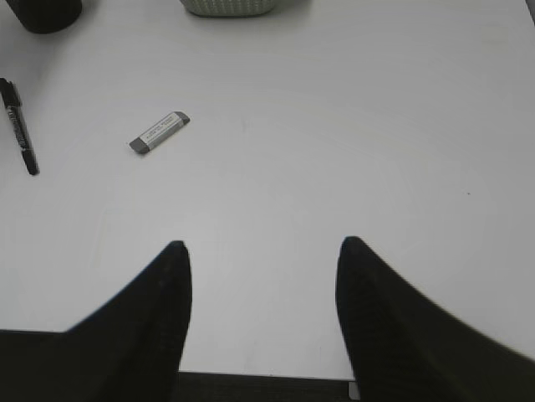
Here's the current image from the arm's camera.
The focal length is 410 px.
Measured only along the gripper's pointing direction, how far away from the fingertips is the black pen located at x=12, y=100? 34.9 centimetres
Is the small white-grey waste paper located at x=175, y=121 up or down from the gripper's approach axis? Down
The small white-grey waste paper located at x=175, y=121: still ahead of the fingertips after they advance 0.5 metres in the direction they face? No
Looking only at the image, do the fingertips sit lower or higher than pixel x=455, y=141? Lower
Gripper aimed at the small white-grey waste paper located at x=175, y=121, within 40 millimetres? No
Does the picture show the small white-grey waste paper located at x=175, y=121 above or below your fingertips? Above
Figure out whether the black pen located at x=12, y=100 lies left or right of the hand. Left
